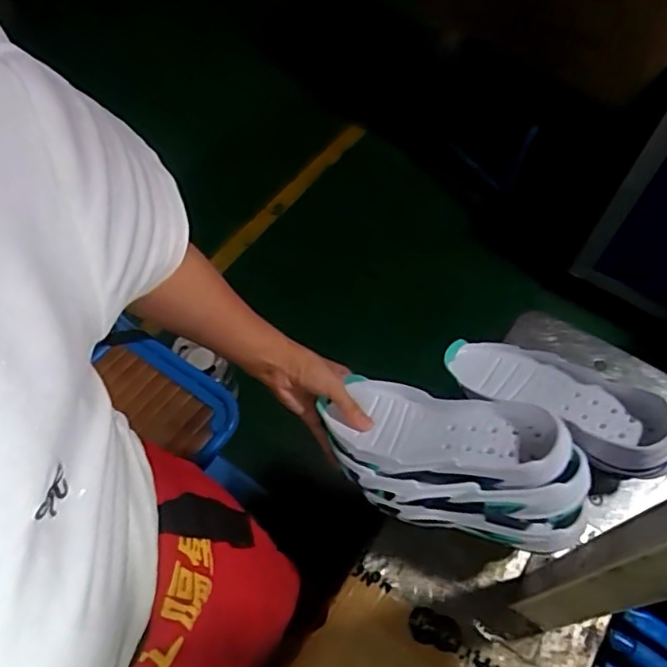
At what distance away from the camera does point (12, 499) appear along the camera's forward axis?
0.632 ft

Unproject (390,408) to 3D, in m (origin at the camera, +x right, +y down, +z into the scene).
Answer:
(0.059, 0.078, 0.616)

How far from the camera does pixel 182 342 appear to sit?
1069 millimetres

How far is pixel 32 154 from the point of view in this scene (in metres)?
0.19

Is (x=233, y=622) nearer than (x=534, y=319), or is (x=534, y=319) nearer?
(x=233, y=622)

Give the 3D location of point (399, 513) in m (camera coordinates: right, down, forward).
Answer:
(0.063, 0.170, 0.560)

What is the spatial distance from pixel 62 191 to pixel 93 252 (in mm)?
26

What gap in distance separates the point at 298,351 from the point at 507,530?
0.26 m

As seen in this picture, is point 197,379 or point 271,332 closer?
point 271,332

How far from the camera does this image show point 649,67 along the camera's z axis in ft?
4.49

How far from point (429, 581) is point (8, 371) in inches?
21.07

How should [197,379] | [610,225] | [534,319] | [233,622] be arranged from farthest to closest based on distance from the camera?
[610,225] > [197,379] > [534,319] > [233,622]

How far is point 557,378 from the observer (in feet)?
2.10

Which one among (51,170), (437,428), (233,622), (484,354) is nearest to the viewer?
(51,170)

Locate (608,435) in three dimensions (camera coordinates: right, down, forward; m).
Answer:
(0.269, 0.100, 0.578)

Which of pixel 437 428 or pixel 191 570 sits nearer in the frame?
pixel 191 570

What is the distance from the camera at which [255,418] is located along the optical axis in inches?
51.07

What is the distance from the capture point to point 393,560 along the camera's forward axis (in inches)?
24.69

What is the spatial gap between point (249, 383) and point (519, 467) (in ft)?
2.86

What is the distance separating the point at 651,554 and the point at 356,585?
319 millimetres

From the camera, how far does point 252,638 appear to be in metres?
0.52

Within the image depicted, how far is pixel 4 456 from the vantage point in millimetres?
189
